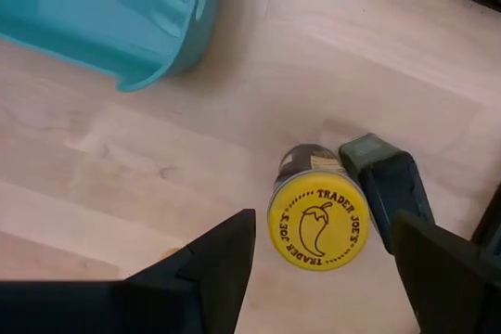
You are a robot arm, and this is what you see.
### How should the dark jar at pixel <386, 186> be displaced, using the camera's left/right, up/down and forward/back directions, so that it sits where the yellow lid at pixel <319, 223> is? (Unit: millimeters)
left by 39 mm / down by 15 mm / back by 26 mm

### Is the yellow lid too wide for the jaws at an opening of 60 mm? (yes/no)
no

